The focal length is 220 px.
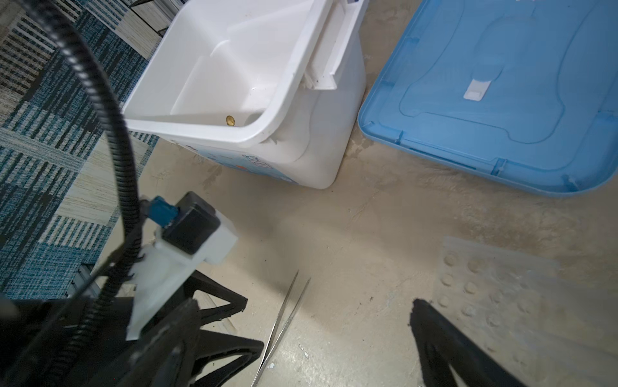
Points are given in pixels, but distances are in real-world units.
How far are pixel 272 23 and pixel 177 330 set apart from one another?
0.380 metres

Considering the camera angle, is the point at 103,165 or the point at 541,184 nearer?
the point at 541,184

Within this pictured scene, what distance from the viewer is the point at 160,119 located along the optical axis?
36.2 cm

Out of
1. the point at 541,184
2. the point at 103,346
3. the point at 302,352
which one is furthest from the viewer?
the point at 302,352

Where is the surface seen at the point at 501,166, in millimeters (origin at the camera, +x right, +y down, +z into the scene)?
(202, -23, 224)

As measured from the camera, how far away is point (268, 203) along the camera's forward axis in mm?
363

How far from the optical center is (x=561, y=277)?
183 millimetres

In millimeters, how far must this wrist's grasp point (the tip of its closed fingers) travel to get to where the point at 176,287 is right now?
112

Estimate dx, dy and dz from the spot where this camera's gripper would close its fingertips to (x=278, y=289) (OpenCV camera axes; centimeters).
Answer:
(-3.7, 7.7, 20.7)

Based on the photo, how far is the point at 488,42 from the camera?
0.896 ft

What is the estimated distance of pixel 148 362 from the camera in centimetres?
6.6

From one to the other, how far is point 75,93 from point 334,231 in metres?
0.726

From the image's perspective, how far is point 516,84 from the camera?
0.243m

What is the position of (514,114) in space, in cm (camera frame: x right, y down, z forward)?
(22.5, -7.6, 23.4)

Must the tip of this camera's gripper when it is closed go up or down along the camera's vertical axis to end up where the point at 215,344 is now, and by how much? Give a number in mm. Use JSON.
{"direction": "down", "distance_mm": 57}

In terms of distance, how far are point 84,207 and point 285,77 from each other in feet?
2.433

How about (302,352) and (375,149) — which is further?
(375,149)

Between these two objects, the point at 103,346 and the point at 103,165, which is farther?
the point at 103,165

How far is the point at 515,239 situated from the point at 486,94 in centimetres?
15.6

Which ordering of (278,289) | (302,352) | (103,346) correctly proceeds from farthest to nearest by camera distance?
1. (278,289)
2. (302,352)
3. (103,346)

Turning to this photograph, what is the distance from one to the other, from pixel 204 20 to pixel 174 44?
66 millimetres

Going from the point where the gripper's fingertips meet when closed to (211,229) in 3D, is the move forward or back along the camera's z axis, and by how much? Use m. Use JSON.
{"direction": "forward", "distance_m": 0.062}

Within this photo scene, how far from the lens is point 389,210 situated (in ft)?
0.877

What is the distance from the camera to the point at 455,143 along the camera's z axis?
0.252 metres

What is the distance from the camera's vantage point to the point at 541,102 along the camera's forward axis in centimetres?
22.6

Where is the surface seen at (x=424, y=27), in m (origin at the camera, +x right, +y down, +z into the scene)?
(0.178, -0.228, 0.324)

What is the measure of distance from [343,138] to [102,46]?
2.328 feet
